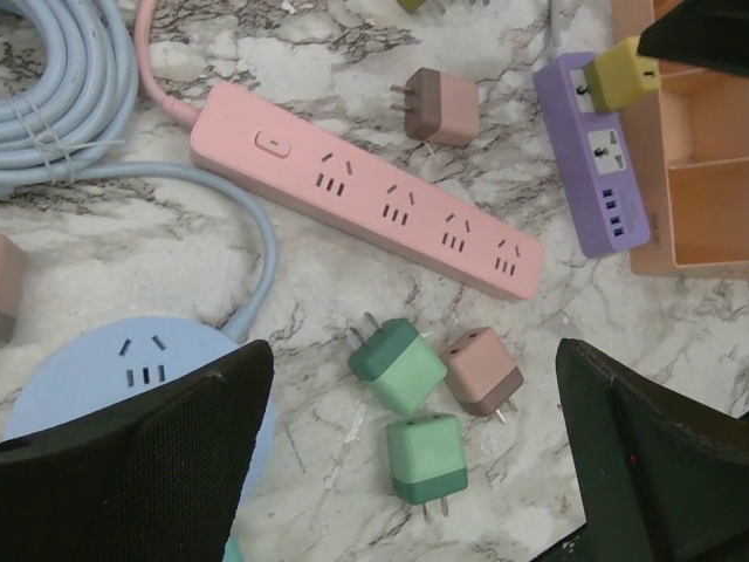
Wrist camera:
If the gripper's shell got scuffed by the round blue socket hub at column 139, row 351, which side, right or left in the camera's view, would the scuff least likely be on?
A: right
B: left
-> A
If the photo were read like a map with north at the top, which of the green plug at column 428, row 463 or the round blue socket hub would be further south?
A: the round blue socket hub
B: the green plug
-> B
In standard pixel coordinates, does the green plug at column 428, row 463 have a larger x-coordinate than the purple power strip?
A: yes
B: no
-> B
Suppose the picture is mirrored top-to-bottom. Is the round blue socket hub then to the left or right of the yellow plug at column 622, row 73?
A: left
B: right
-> A
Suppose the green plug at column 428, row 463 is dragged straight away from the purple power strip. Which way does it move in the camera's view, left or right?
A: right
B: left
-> B
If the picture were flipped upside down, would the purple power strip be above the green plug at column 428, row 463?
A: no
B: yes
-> A
